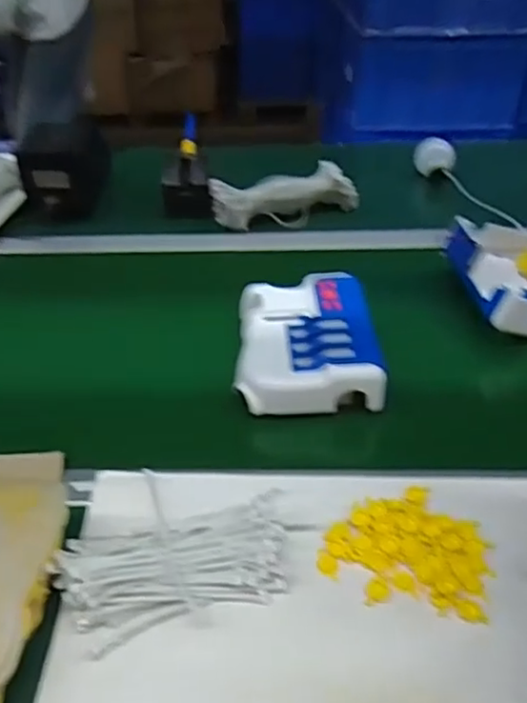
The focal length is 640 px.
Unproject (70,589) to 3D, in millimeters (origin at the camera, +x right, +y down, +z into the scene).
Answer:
(-142, 174, 459)

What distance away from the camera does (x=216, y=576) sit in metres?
0.486

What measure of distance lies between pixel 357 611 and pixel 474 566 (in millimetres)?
99

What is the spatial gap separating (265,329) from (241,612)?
293 mm

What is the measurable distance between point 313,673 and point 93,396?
2.002 ft

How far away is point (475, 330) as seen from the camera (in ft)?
2.674

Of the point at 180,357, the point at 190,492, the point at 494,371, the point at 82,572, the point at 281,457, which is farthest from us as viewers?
the point at 180,357

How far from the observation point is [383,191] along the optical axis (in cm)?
106.5

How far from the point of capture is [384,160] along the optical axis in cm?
105.4

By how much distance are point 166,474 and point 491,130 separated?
69.34 inches

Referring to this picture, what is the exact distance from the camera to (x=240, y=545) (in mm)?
498

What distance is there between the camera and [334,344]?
639 mm

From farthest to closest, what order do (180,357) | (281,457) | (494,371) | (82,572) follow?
(180,357)
(494,371)
(281,457)
(82,572)

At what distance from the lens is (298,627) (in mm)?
491

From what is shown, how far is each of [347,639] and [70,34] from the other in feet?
6.140

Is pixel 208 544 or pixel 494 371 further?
pixel 494 371

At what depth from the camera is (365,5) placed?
1795 mm

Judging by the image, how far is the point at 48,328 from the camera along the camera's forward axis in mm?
972

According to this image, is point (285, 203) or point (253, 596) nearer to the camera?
point (253, 596)

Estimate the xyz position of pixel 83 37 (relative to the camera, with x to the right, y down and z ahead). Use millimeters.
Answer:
(-538, -937, 1883)

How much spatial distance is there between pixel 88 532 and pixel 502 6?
179.3 centimetres

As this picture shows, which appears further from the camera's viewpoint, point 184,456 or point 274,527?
point 184,456

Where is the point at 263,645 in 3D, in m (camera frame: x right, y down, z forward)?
(0.000, 0.225, 0.486)
